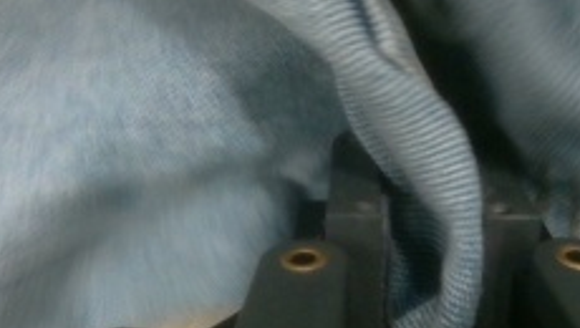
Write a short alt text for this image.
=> Close-up of light blue woven fabric bunched between dark gripper fingers.
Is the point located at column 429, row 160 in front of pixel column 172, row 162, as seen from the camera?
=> yes
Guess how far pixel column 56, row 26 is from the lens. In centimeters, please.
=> 10.1 cm
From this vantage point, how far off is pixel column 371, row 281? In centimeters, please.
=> 7.6 cm
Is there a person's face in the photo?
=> No, there isn't.
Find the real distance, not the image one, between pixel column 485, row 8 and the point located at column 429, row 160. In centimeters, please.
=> 2.7 cm
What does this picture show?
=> It shows a blurry close-up of pale blue, denim-like cloth with a fold of it between the black fingers of a gripper.
